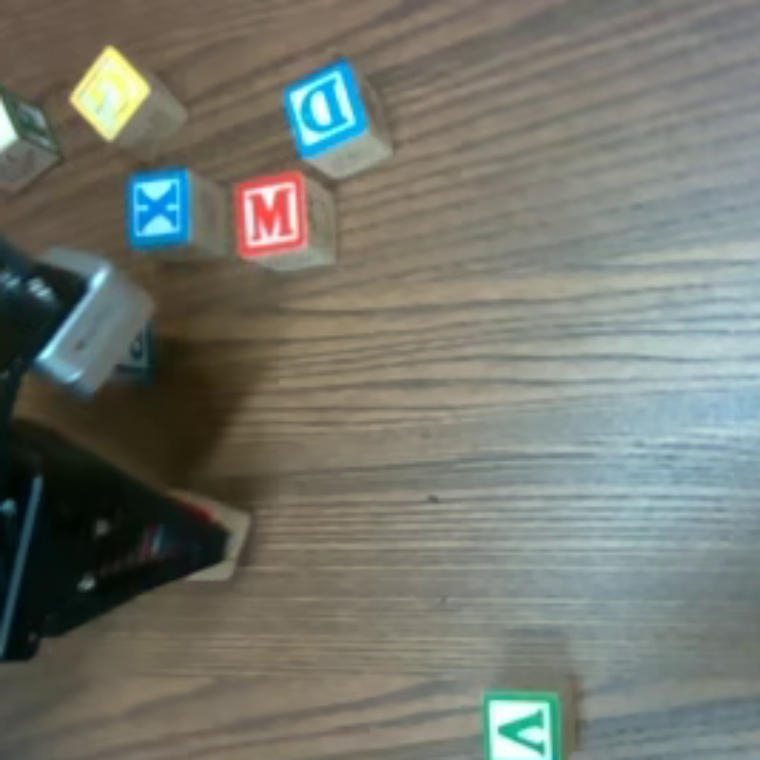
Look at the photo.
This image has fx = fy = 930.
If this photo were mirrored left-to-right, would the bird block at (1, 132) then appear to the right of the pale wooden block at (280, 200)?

yes

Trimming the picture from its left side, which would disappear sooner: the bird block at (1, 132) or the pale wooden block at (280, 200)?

the bird block

